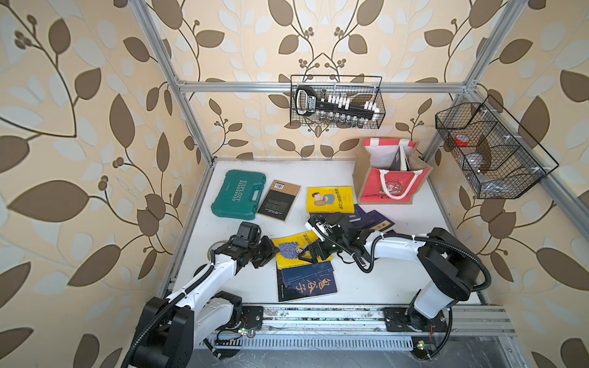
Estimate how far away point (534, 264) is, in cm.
66.3
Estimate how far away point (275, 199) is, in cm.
103.8
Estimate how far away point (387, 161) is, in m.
1.06
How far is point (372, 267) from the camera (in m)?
0.59
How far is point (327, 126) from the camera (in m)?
1.10
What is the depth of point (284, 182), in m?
1.11
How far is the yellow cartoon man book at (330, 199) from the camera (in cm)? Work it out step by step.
True size ≈ 21.2 cm
Endpoints: (306, 199), (353, 199)
Size in the image = 353 - 306 = 47 px
Focal length ≈ 230 px
Distance from the camera = focal length * true size / size in the image = 230 * 21.2 / 47 = 103.7 cm
